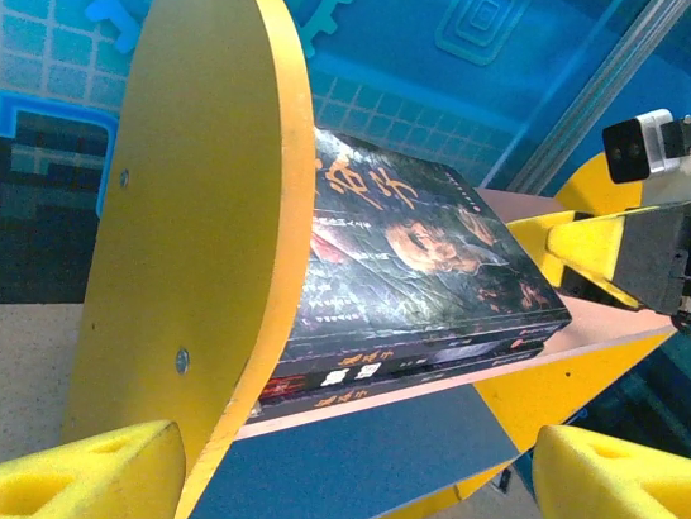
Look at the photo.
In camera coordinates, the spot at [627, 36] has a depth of 731 millimeters.
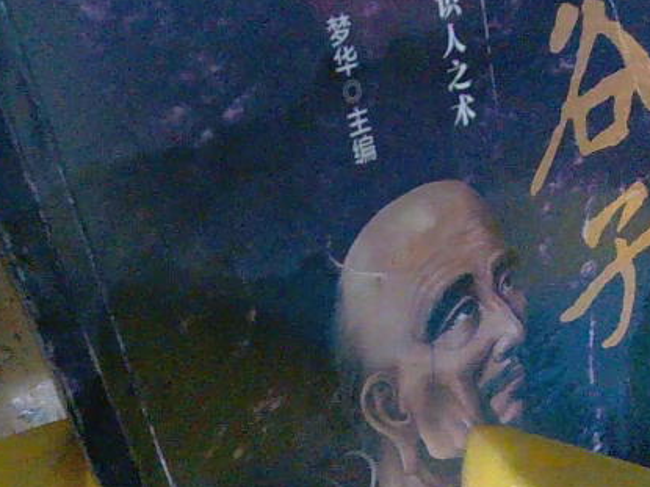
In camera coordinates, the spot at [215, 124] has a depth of 78 millimeters.
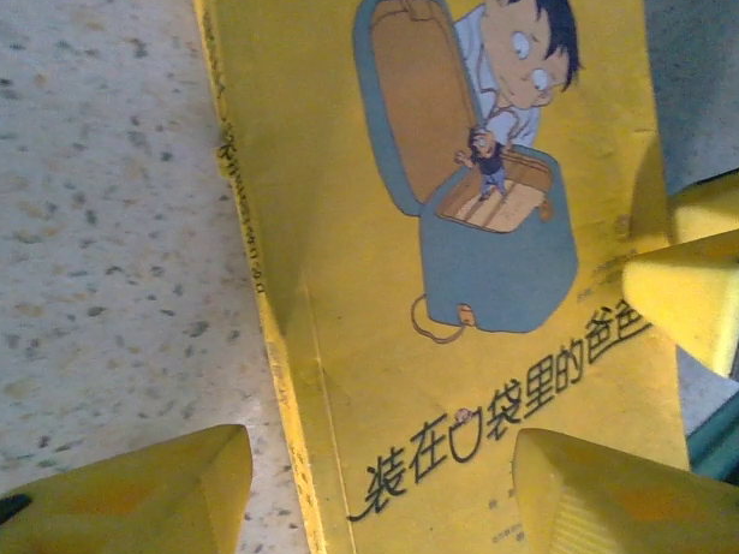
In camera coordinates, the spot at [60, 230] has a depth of 89 millimeters.
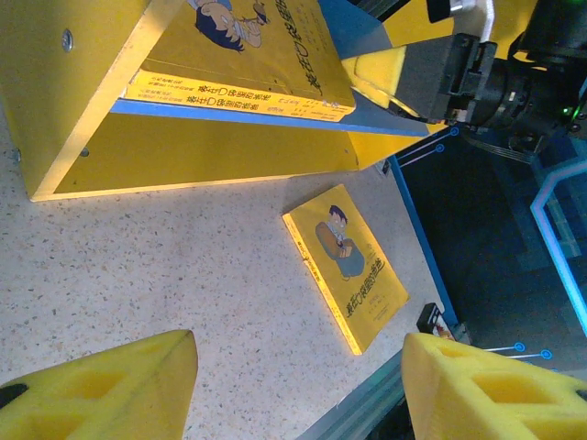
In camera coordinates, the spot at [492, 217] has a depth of 708 millimeters.
